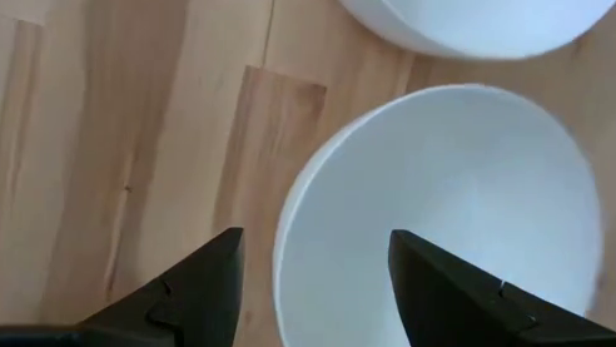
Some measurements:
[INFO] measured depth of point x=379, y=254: 0.20 metres
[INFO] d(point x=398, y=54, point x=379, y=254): 0.11 metres
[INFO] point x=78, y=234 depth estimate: 0.18 metres
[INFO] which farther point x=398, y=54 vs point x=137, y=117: point x=398, y=54
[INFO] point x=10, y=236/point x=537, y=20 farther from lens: point x=537, y=20
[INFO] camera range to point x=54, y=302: 0.18 metres
